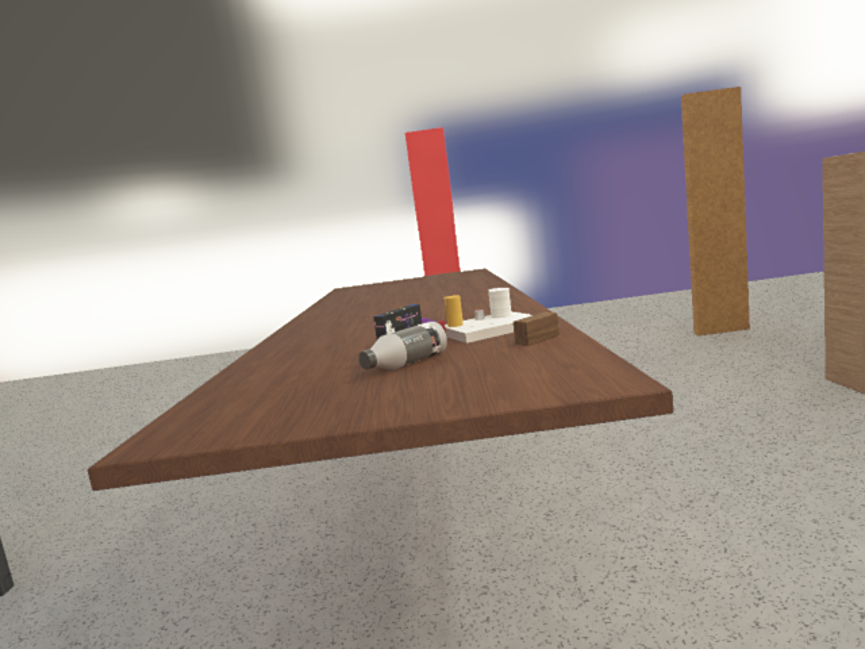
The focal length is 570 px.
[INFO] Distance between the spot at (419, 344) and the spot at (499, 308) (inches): 11.0
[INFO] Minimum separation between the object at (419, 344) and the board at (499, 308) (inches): 3.2
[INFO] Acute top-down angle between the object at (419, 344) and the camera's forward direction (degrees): 47
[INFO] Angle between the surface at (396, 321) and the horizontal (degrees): 89
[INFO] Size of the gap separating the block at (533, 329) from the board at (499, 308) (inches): 2.9
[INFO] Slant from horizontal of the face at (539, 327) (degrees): 90
